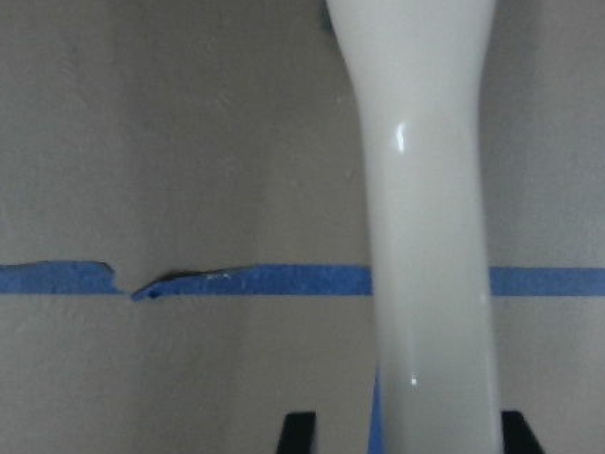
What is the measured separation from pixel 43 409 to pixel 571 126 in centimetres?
17.8

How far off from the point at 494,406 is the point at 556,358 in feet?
0.305

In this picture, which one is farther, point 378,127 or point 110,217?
point 110,217

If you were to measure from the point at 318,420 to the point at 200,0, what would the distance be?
13.2 cm

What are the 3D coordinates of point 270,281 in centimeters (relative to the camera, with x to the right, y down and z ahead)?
(-0.9, 1.6, 19.5)

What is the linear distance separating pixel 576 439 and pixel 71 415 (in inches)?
6.59

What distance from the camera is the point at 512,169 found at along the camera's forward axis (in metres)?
0.190

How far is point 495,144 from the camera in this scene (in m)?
0.187

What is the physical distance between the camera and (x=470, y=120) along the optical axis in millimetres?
128

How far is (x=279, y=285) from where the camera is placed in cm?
19.6

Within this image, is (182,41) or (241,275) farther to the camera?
(241,275)

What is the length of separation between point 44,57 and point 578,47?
145 millimetres

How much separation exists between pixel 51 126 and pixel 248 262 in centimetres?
6.4

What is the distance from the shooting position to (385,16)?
0.121 meters

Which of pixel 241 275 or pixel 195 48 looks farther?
pixel 241 275

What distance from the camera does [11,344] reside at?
19.3cm

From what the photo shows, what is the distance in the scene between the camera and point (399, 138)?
0.126 meters

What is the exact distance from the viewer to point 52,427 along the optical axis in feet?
0.665

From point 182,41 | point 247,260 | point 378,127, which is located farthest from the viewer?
point 247,260

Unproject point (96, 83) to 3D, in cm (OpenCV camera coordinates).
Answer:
(-5.3, -3.7, 17.3)

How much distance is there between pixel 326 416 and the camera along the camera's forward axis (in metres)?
0.212

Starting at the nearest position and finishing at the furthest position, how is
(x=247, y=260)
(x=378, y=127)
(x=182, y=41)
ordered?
(x=378, y=127)
(x=182, y=41)
(x=247, y=260)

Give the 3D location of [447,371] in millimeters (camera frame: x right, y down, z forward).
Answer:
(29, 29, 129)
